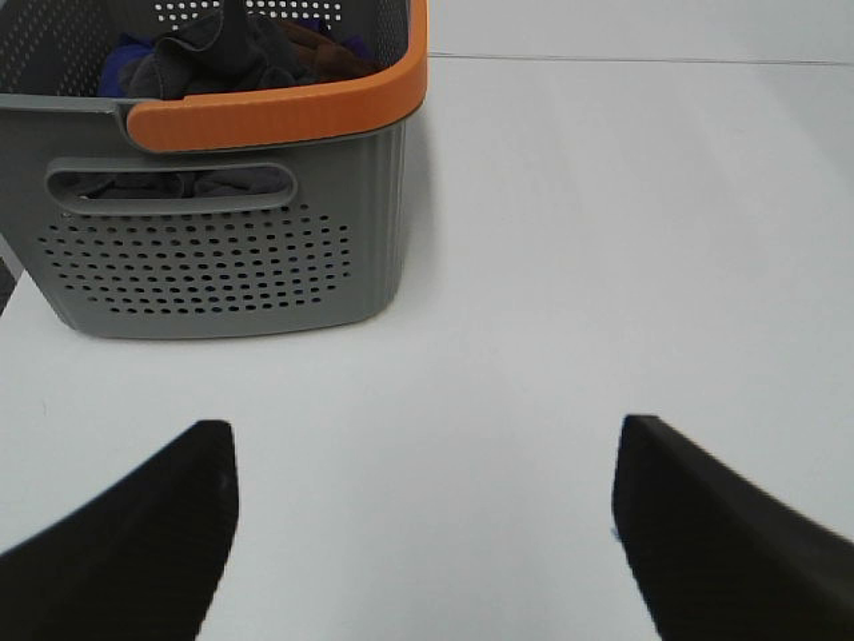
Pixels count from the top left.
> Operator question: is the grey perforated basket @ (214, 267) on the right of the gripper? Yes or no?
No.
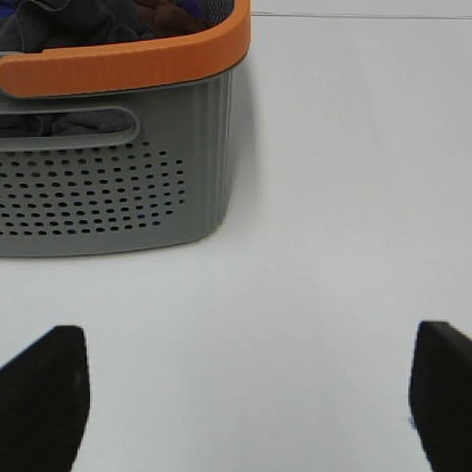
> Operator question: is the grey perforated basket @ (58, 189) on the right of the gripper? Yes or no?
No.
